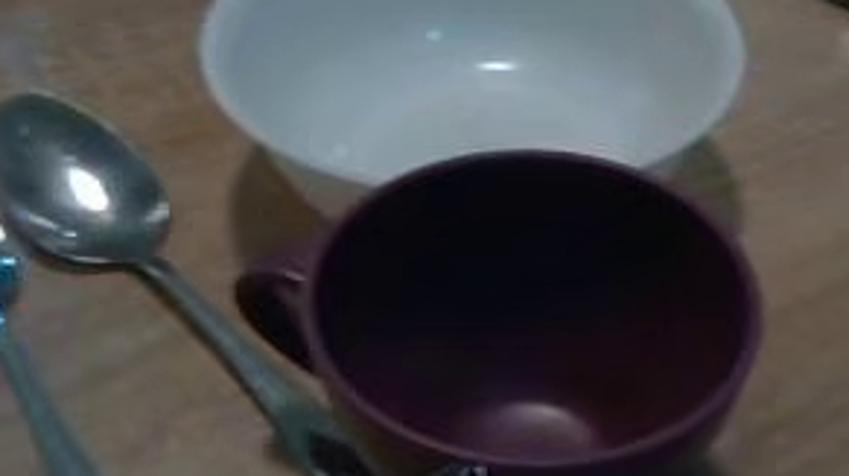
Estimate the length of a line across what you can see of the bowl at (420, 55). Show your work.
True span ≈ 16.5 cm
Edges: (204, 81), (734, 19)
Apparent span = sqrt((734 - 204)^2 + (81 - 19)^2) = 534 px
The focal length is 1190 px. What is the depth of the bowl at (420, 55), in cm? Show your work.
Distance from the camera = focal length * true span / apparent span = 1190 * 16.5 / 534 = 36.8 cm
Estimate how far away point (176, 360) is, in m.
0.314
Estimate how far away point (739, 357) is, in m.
0.251
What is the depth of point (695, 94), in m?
0.381
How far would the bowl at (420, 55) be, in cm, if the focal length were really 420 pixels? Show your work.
Distance from the camera = focal length * true span / apparent span = 420 * 16.5 / 534 = 13.0 cm
